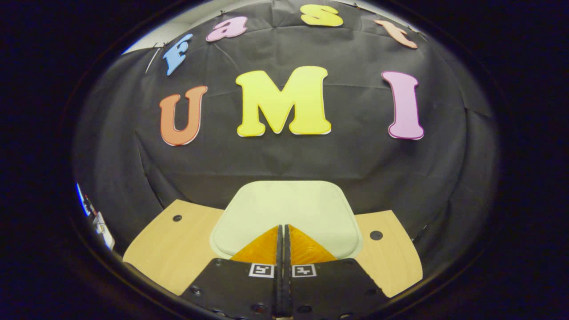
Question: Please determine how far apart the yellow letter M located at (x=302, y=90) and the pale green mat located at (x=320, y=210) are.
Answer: About 0.436 m.

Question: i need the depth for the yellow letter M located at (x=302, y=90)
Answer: About 0.435 m.

